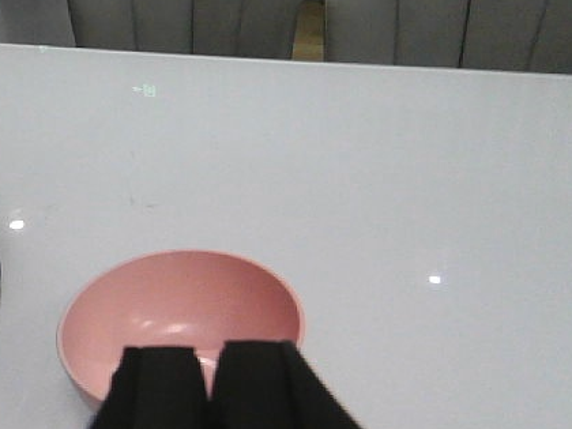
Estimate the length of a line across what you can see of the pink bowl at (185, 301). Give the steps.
True span ≈ 13.6 cm
Opposite edges: (58, 336), (300, 306)
Span in the image = √((300 - 58)² + (336 - 306)²) = 244 px
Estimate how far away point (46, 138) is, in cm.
72.8
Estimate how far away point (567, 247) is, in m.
0.508
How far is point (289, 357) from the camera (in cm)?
10.6
